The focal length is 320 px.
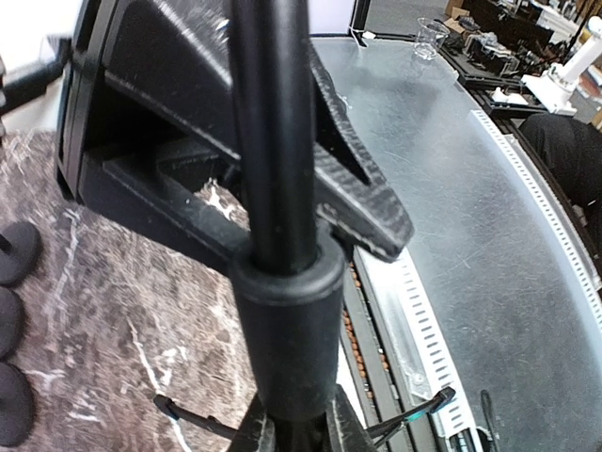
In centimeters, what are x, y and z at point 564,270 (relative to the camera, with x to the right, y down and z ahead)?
(47.9, 7.6, 42.6)

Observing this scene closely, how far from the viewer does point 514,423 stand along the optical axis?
296 mm

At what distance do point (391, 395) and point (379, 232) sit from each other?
1.098 feet

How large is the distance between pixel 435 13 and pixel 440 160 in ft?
11.47

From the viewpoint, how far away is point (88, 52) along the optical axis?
61 mm

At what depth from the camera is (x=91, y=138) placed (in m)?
0.07

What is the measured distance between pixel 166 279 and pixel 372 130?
0.41 m

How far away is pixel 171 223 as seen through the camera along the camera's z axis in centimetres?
7.3

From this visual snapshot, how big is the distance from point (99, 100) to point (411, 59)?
0.84 metres

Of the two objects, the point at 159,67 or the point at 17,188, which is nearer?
the point at 159,67

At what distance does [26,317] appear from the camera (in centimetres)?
32.0

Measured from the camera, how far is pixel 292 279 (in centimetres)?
4.9

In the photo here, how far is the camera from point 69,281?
356 millimetres

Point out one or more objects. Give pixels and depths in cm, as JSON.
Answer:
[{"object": "black stand pole", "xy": [273, 141], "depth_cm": 4.0}]

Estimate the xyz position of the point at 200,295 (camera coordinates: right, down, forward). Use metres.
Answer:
(-0.110, 0.080, 0.369)

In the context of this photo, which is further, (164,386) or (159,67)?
(164,386)

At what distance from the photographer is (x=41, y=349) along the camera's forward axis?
0.30 meters

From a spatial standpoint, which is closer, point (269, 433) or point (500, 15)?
point (269, 433)
